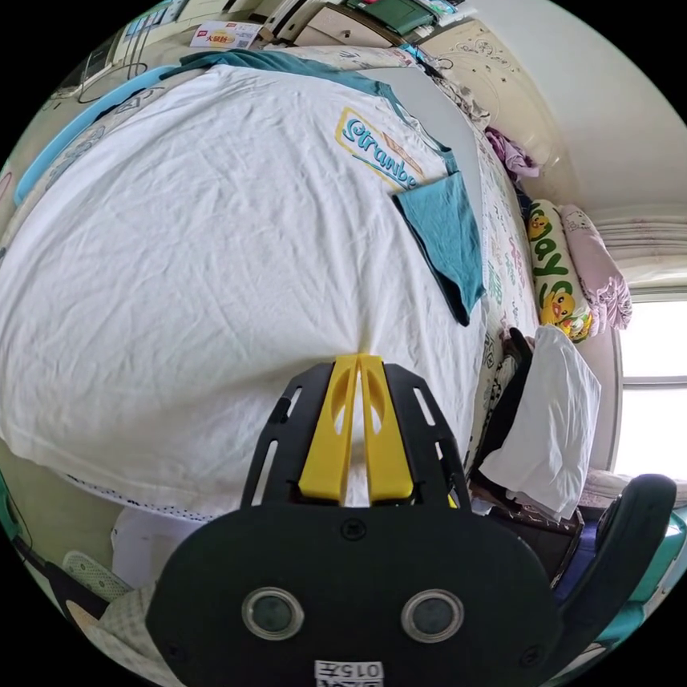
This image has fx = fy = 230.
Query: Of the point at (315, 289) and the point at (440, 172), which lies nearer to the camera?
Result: point at (315, 289)
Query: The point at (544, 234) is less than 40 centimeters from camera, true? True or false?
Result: False
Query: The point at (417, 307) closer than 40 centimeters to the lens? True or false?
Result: True
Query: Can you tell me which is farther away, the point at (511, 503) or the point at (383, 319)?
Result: point at (511, 503)
